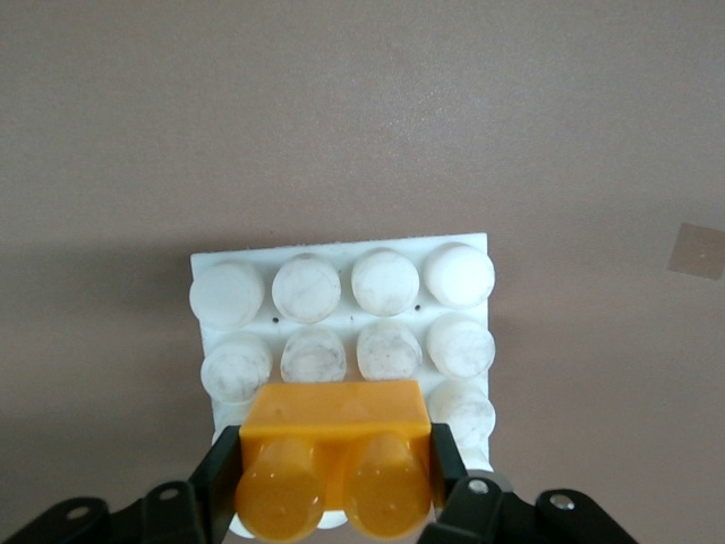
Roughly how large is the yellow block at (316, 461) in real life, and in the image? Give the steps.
Real size ≈ 6.0 cm
Opposite edges: (243, 463), (428, 459)
Size in pixels = √((428 − 243)² + (463 − 459)²) = 185 px
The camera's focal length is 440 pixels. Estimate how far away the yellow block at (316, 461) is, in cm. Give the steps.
Distance = focal length × real size / size in pixels = 440 × 6.0 / 185 = 14.3 cm
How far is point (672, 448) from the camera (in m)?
0.230
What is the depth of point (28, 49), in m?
0.169
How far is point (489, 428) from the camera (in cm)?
18.1
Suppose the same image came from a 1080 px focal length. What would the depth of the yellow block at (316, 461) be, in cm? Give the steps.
Distance = focal length × real size / size in pixels = 1080 × 6.0 / 185 = 35.0 cm
